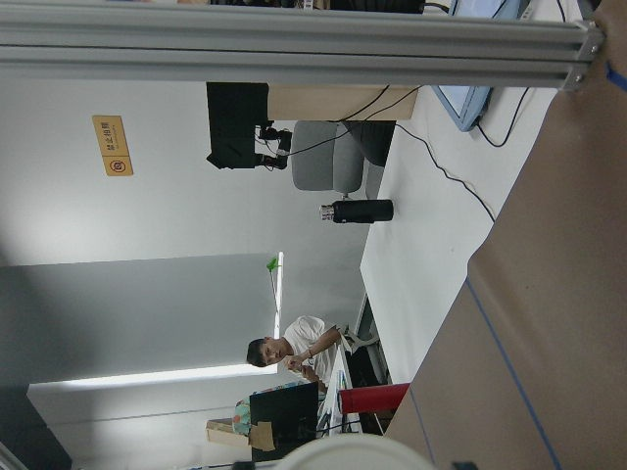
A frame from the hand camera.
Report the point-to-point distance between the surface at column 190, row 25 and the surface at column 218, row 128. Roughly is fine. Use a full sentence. Going straight from the surface at column 190, row 25 to the surface at column 218, row 128 covers 32 inches.
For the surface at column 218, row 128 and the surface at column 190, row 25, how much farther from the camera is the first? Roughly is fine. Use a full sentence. The extra depth of the surface at column 218, row 128 over the surface at column 190, row 25 is 31 inches.
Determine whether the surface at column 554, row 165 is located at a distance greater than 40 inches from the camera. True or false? False
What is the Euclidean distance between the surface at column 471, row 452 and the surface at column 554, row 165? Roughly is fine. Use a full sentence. Taking depth into account, the surface at column 471, row 452 and the surface at column 554, row 165 are 21 inches apart.
